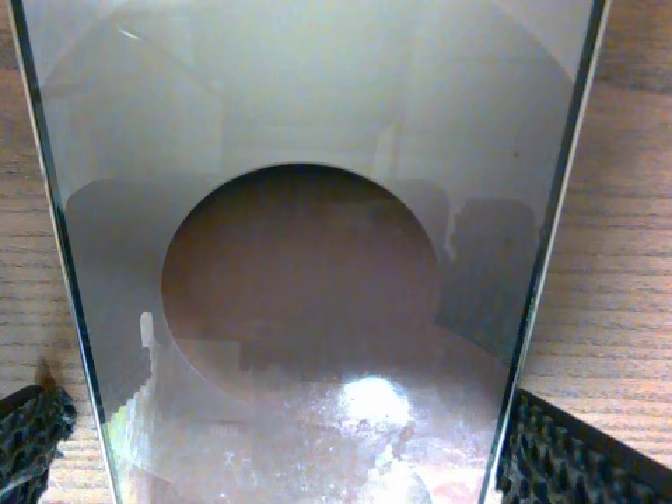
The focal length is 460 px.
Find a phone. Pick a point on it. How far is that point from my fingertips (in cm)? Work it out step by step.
Where the fingertips would meet: at (272, 413), depth ~ 9.5 cm
Phone: at (305, 149), depth ~ 6.8 cm
Forward = object depth - fingertip depth = 6.8 - 9.5 = -2.7 cm
Right of the fingertips ~ 0.5 cm
Down from the fingertips ~ -4.9 cm
Distance = sqrt(forward**2 + right**2 + down**2) = sqrt((-2.7)**2 + 0.5**2 + (-4.9)**2) = 5.6 cm
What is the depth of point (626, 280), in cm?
8.3
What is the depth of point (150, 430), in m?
0.09
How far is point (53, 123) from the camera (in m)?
0.07
